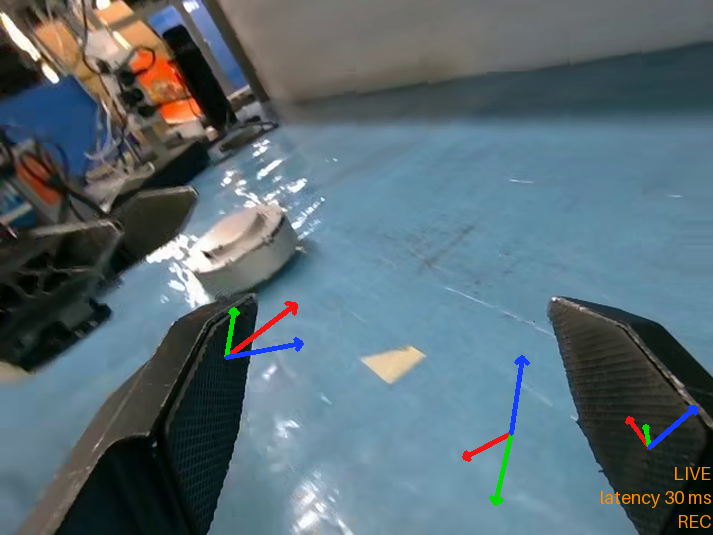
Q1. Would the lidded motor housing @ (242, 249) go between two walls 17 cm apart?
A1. Yes

